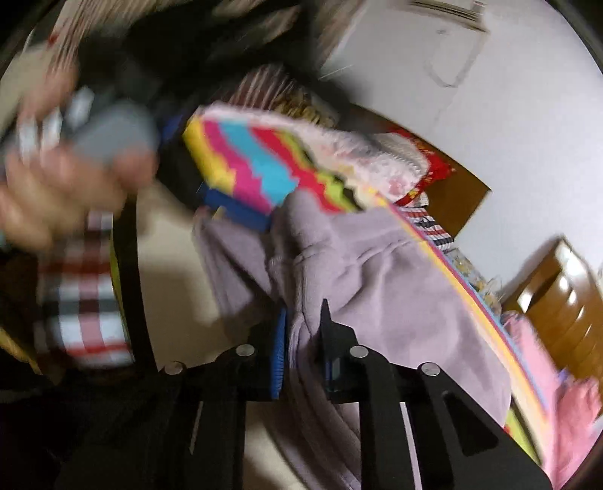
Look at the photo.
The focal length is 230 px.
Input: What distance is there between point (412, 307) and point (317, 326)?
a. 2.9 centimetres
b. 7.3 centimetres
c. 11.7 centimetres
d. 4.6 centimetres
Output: c
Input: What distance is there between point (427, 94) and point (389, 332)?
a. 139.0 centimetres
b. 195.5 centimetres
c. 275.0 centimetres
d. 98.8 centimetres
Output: b
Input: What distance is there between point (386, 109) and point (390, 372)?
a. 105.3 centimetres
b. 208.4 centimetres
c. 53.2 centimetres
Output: b
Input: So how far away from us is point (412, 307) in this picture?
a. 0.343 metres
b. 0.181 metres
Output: b
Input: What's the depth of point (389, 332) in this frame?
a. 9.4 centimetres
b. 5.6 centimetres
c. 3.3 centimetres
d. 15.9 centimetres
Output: d
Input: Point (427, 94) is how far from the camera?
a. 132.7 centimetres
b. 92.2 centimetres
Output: a
